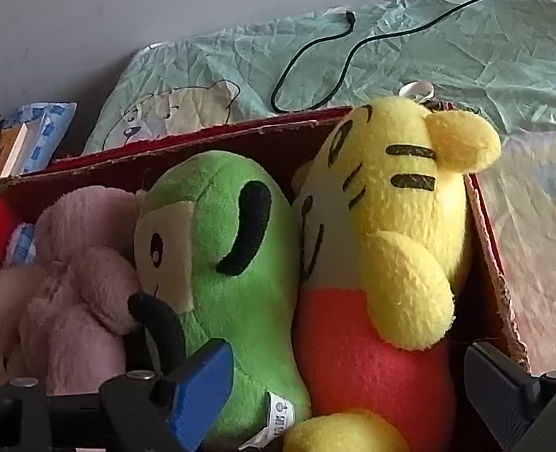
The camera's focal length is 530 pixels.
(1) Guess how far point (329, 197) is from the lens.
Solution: 216 millimetres
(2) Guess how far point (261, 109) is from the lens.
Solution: 519 millimetres
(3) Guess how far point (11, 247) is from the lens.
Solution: 320 millimetres
